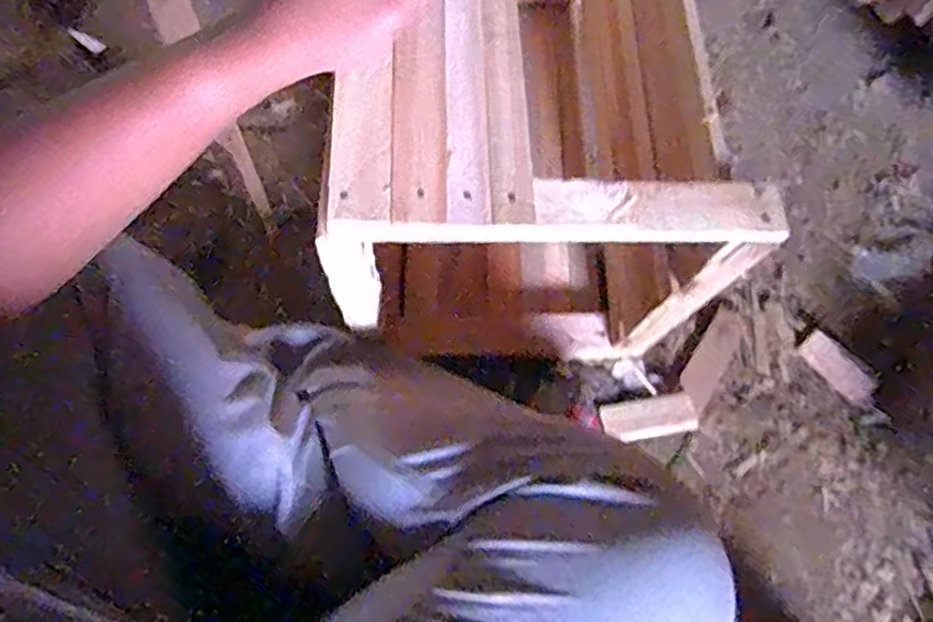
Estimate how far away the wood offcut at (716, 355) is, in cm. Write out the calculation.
Opposite edges: (739, 314), (691, 402)
True span ≈ 11.1 cm
Span in the image = √((739 - 691)² + (402 - 314)²) = 100 px
Focal length ≈ 660 px
Depth = focal length × true span / span in the image = 660 × 11.1 / 100 = 73.3 cm
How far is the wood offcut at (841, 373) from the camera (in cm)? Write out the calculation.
Opposite edges: (802, 341), (873, 400)
True span ≈ 10.2 cm
Span in the image = √((873 - 802)² + (400 - 341)²) = 92 px
Depth = focal length × true span / span in the image = 660 × 10.2 / 92 = 73.2 cm
